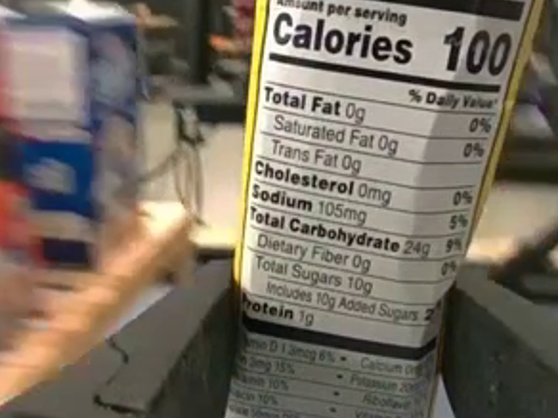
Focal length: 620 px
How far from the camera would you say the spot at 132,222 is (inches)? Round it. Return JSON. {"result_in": 14}
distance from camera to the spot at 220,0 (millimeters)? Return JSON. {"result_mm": 1148}
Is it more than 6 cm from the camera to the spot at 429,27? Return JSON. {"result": true}
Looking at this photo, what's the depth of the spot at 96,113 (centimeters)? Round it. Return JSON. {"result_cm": 29}
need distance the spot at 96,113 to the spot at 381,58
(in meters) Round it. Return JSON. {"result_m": 0.23}
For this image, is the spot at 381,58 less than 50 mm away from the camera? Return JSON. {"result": false}
